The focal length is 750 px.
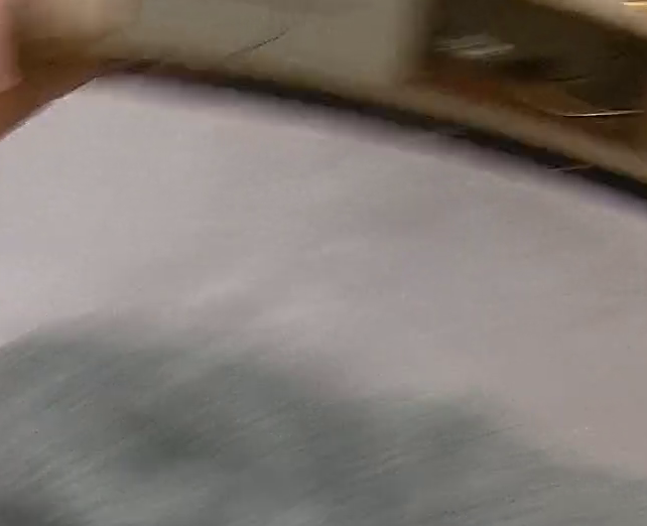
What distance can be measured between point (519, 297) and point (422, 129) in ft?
4.34

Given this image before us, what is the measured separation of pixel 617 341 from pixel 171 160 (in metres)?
0.27

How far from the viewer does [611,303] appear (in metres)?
0.39

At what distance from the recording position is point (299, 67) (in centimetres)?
152.4

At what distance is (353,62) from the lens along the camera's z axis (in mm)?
1493

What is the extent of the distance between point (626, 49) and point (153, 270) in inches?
57.81

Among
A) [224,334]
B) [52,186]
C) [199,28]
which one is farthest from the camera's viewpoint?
[199,28]

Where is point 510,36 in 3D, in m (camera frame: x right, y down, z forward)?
(0.425, -0.523, 1.610)

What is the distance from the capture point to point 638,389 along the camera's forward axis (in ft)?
1.10

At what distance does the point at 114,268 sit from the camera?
0.34 meters

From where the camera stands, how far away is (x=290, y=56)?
59.70 inches

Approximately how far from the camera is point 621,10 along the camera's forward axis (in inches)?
53.27

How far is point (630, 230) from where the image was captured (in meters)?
0.47

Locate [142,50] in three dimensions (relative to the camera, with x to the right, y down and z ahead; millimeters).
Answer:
(-376, -478, 1569)

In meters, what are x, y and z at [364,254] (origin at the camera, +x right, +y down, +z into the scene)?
(0.021, -0.005, 0.381)

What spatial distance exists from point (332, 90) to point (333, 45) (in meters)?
0.12

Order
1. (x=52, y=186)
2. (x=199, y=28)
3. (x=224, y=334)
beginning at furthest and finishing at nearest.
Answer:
1. (x=199, y=28)
2. (x=52, y=186)
3. (x=224, y=334)

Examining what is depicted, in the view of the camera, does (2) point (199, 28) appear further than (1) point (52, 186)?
Yes

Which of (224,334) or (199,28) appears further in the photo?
(199,28)

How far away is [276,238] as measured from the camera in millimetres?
377

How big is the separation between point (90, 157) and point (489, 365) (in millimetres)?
254

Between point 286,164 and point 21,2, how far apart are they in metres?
1.79
